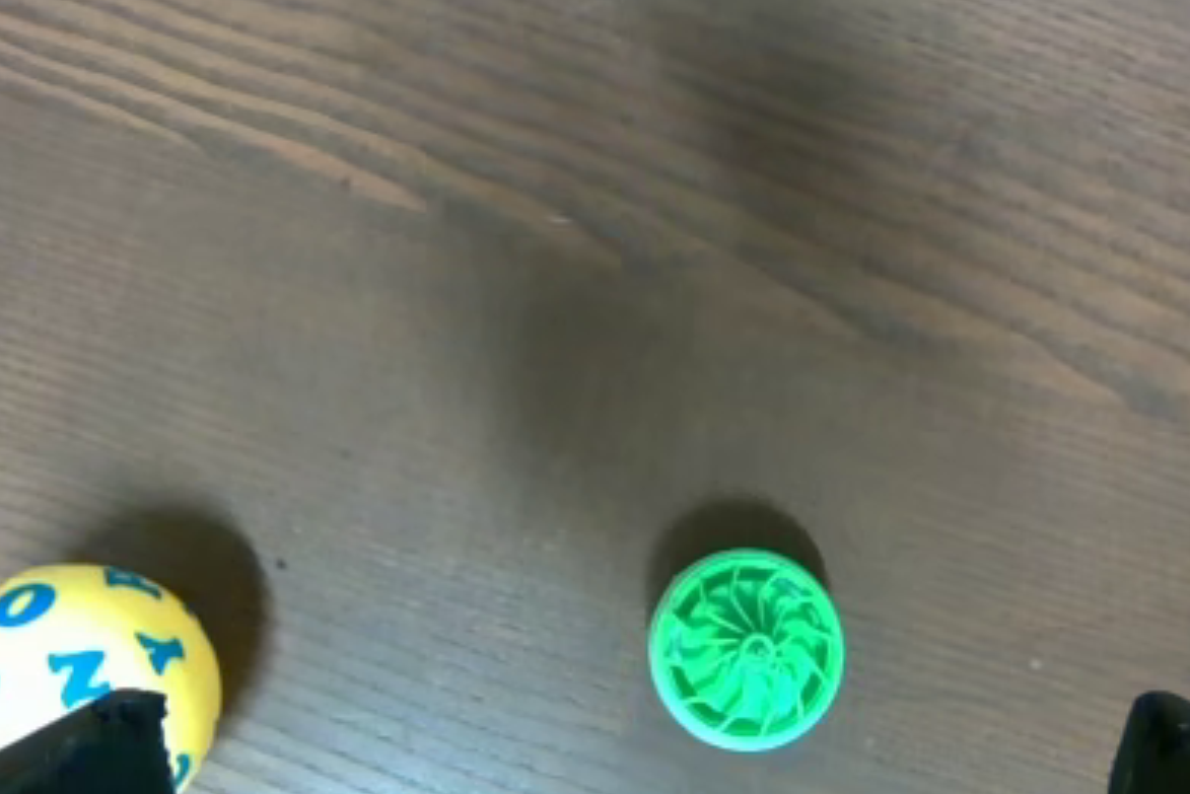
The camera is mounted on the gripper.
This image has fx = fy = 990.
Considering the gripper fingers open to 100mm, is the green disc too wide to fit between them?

No.

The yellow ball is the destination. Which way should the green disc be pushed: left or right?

left

